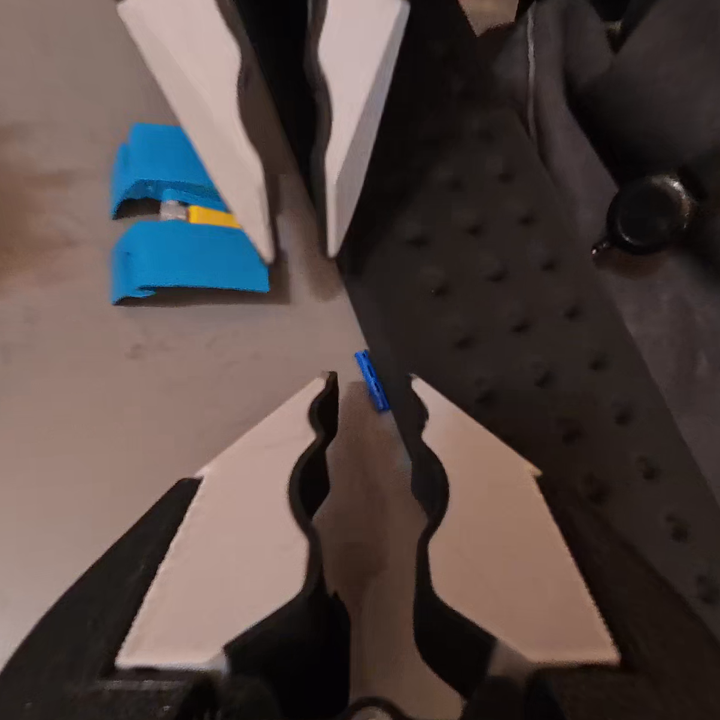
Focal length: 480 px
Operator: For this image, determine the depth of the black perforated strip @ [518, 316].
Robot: roughly 17.8 cm
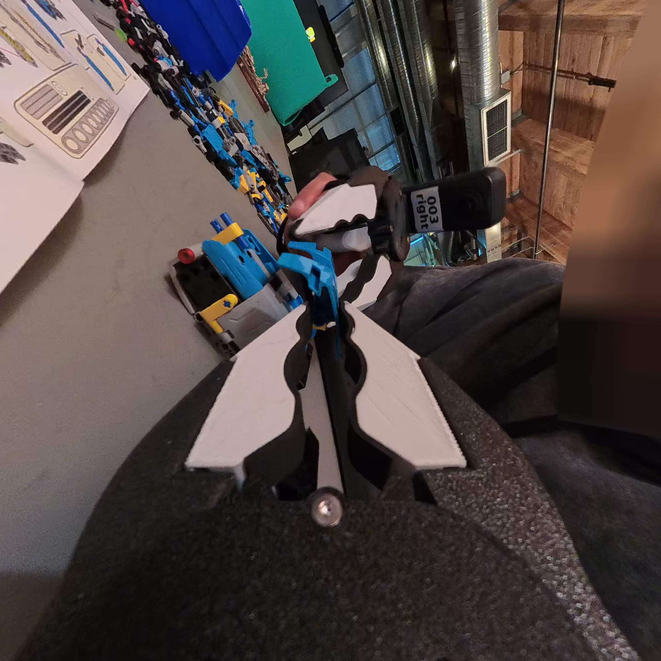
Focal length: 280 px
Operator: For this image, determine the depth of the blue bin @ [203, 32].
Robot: roughly 35.8 cm
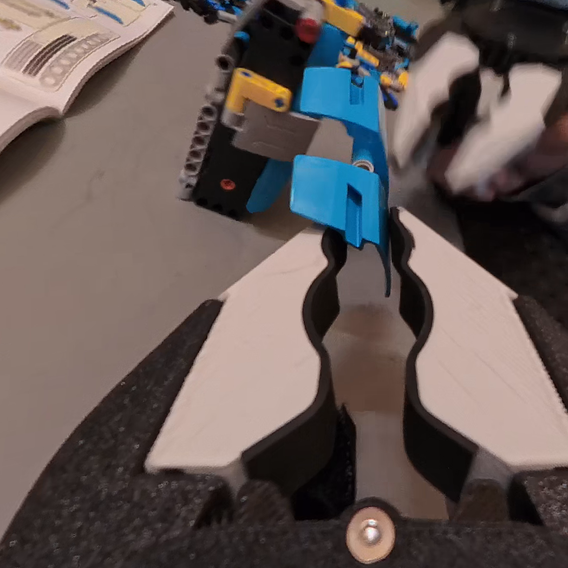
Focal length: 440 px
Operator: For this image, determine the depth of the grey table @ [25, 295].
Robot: roughly 18.2 cm
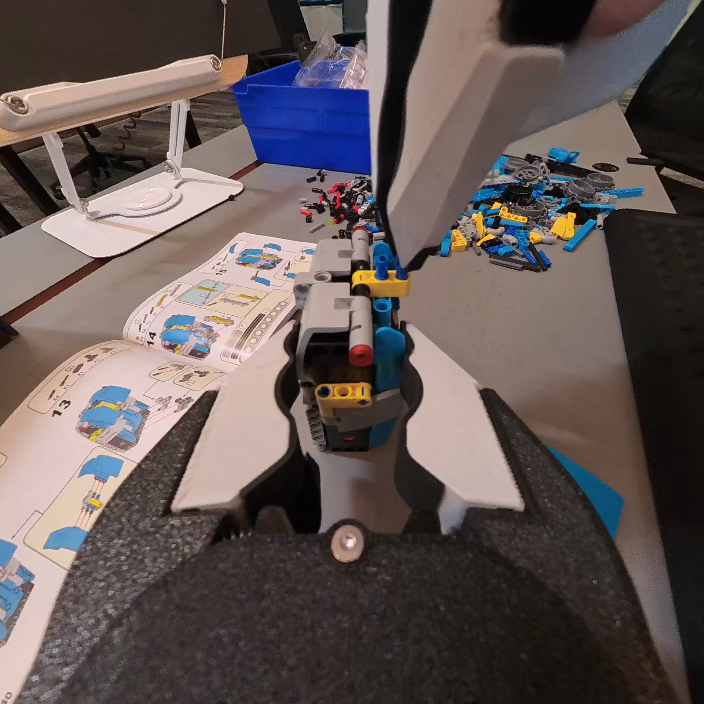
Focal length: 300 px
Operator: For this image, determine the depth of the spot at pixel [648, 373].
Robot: roughly 20.3 cm
